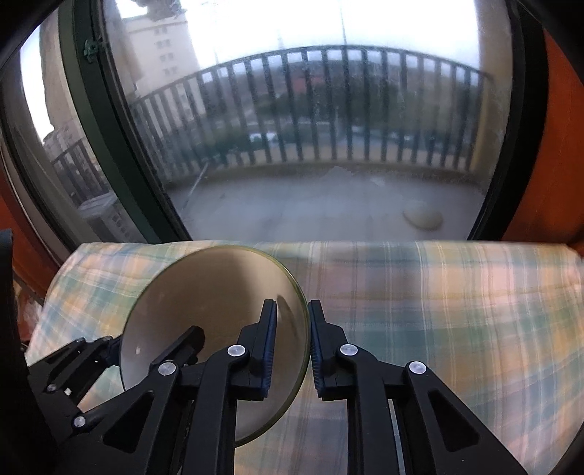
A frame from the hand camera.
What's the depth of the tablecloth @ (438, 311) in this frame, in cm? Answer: roughly 15.7 centimetres
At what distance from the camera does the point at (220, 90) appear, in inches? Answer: roughly 10.8 inches
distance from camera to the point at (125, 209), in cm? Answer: roughly 41.2 centimetres
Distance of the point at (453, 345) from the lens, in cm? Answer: roughly 13.5 centimetres
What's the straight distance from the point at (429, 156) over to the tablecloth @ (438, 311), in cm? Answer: roughly 26.8 centimetres
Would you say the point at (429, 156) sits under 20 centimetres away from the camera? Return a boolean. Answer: false
